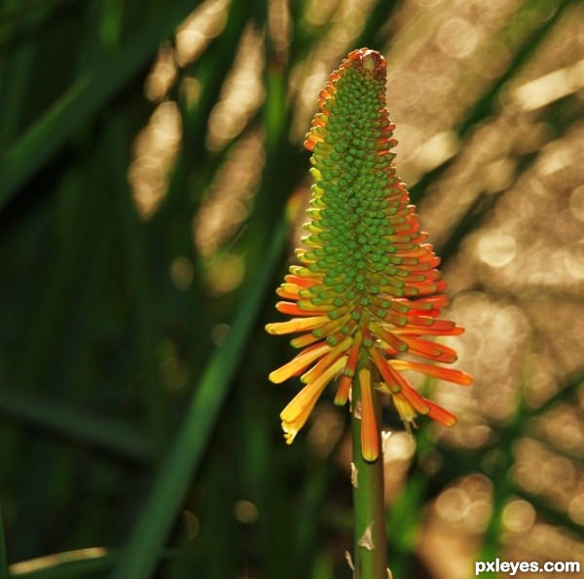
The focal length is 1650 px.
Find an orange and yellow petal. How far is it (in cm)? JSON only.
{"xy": [307, 401], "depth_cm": 60.0}
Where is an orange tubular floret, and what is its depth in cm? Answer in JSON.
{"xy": [433, 371], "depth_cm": 60.9}
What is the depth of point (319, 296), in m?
0.598
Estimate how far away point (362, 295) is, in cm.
60.7
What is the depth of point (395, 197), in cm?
59.1
